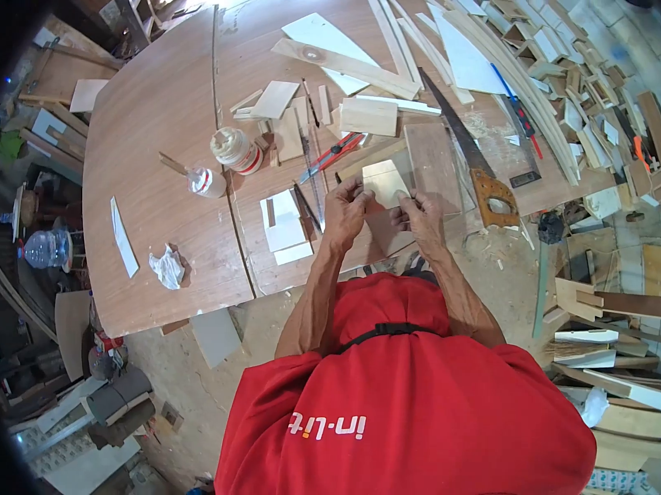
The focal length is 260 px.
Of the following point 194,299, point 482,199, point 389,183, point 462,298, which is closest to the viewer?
point 462,298

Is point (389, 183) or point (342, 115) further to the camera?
point (342, 115)

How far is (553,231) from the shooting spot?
111.4 cm

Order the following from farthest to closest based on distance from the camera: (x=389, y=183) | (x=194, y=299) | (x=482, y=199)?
(x=194, y=299)
(x=482, y=199)
(x=389, y=183)

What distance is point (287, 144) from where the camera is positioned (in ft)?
1.82

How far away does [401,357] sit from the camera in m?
0.27

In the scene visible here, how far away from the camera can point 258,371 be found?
34.3 centimetres

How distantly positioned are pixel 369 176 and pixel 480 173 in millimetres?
278

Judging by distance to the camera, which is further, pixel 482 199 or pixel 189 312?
pixel 189 312

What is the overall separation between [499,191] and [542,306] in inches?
51.60

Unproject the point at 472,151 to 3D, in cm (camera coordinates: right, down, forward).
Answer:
(32.3, -22.8, 49.4)

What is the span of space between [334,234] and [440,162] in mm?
299

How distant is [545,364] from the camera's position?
1183mm

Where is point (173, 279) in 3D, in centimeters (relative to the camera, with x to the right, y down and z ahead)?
(-40.8, 7.7, 56.5)

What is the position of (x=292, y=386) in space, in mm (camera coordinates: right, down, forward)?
(-49, 164, 267)

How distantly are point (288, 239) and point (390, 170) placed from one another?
0.834 ft

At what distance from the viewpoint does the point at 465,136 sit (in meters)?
0.49

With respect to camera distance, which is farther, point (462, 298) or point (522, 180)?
point (522, 180)

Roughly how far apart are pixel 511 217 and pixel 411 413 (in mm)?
513

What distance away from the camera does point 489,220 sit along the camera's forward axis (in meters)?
0.48

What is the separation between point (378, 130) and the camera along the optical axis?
1.709 ft

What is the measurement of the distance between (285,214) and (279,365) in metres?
0.32

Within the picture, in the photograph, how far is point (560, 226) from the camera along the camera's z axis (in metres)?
1.11
